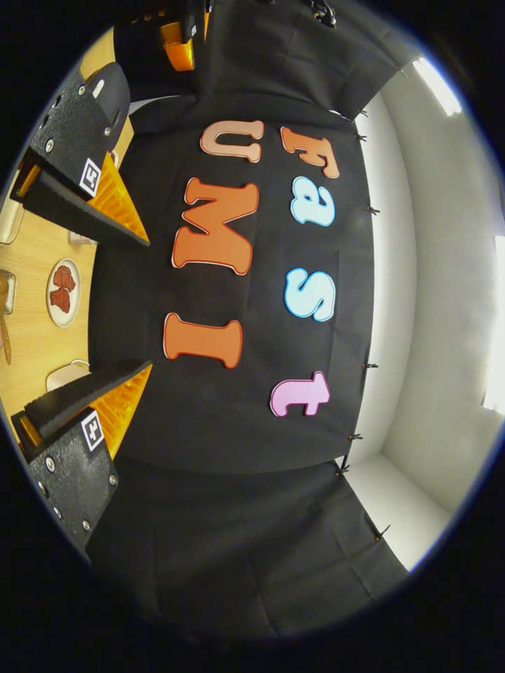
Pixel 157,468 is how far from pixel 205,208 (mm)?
997 millimetres
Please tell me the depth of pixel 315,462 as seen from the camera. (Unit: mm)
922 millimetres
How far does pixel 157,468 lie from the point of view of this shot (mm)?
699 millimetres
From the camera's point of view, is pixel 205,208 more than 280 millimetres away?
Yes
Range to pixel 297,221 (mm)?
744 millimetres
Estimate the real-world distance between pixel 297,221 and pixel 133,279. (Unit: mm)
704 millimetres
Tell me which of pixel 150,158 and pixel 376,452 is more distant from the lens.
Pixel 376,452
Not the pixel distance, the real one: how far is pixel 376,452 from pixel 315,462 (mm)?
2495 millimetres
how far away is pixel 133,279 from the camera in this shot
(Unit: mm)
647 millimetres
